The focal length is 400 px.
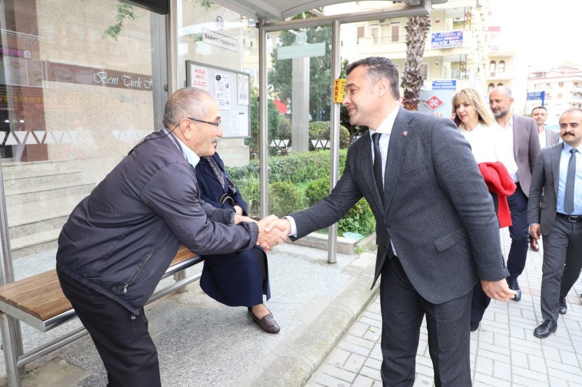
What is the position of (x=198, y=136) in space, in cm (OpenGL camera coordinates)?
(-50, 31, -215)

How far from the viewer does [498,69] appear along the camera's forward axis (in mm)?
69460

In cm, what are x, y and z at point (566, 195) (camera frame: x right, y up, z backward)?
(247, -2, -360)

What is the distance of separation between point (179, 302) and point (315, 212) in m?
2.01

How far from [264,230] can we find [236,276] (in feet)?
2.52

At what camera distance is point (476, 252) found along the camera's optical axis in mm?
1889

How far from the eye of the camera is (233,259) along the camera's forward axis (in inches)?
121

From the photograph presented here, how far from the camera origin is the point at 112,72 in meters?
4.31

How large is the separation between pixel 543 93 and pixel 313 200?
16.7m

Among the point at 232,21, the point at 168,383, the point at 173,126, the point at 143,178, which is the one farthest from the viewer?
the point at 232,21

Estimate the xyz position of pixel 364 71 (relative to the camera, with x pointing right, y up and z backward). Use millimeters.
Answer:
(369, 610, -2006)

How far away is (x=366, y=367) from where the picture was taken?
119 inches

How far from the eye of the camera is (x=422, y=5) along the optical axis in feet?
12.5

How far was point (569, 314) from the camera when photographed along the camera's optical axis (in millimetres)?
4166

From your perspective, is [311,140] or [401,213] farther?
[311,140]

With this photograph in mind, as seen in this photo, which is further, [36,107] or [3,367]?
[36,107]

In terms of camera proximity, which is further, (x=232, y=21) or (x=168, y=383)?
(x=232, y=21)

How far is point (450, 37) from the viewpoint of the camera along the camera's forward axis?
34192 millimetres

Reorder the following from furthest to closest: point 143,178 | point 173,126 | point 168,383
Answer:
point 168,383 > point 173,126 > point 143,178

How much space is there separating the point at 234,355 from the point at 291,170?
2.85 m

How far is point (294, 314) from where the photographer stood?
11.9ft

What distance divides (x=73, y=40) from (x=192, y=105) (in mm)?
2793

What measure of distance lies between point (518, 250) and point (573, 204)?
886mm
